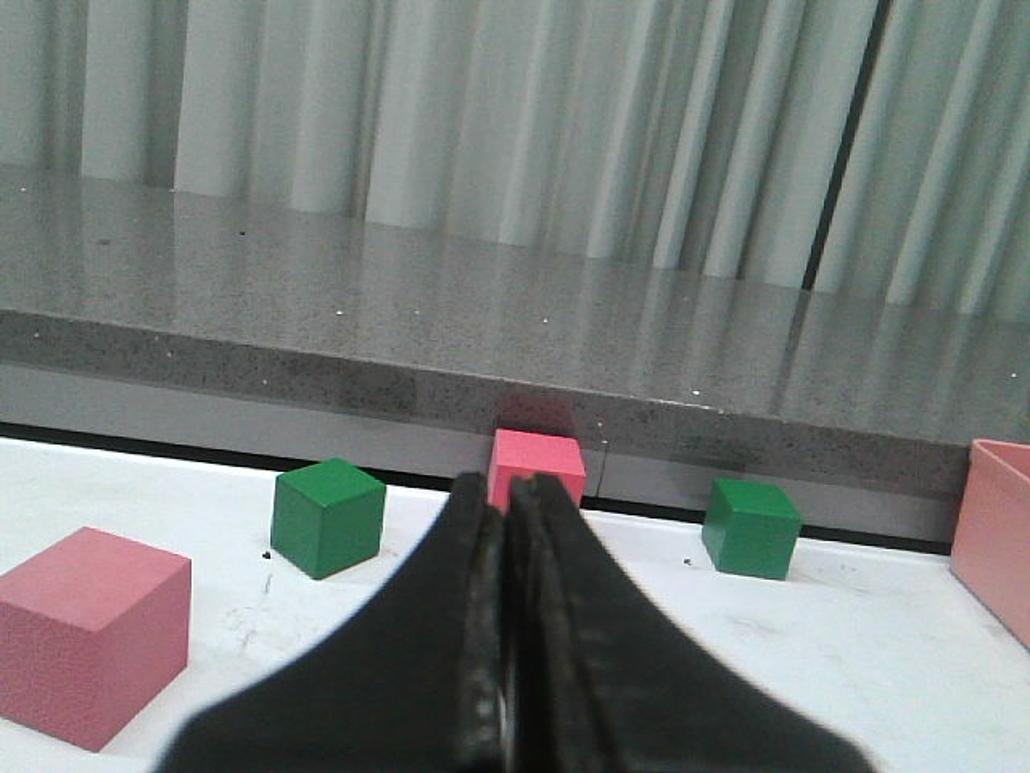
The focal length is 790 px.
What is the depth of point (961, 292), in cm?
123.6
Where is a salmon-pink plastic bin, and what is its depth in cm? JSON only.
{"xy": [992, 535], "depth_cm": 54.8}
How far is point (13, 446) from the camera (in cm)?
55.4
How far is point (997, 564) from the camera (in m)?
0.54
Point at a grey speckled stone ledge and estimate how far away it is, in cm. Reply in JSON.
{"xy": [134, 282], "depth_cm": 65.2}
